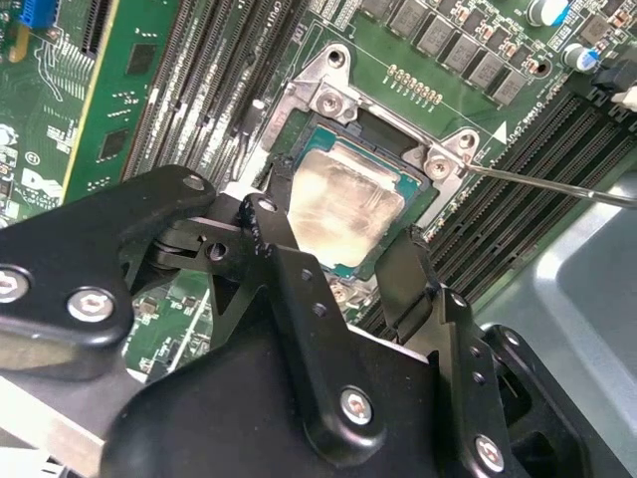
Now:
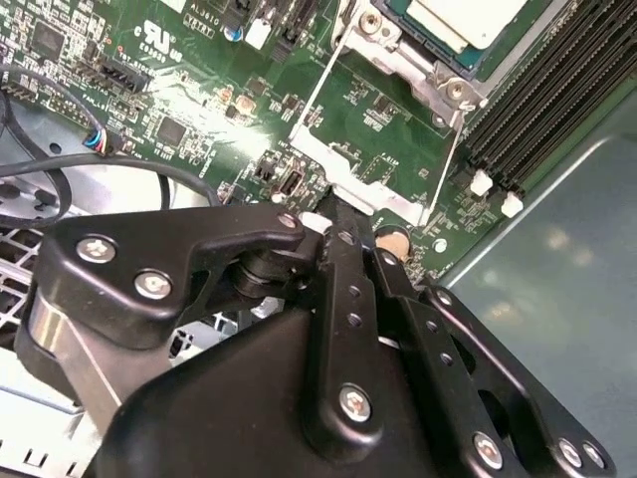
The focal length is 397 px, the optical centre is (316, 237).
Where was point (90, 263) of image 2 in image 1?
on the gripper
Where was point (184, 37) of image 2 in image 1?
hidden
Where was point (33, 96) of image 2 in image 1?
out of view
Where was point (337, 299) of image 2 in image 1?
on the gripper
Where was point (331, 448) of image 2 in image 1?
on the gripper
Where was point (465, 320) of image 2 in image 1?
on the gripper
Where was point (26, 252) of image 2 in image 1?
out of view
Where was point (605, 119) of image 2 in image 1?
[492, 302]
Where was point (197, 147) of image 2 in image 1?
hidden
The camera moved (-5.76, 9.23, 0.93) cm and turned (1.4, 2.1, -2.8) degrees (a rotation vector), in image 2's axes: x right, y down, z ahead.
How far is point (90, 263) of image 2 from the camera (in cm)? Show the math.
Same point in image 1: it moves with the camera, so can't triangulate
Depth by eye: about 6.6 cm
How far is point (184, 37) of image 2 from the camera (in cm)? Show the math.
Same point in image 1: hidden, so can't triangulate
Depth by eye: about 16.2 cm
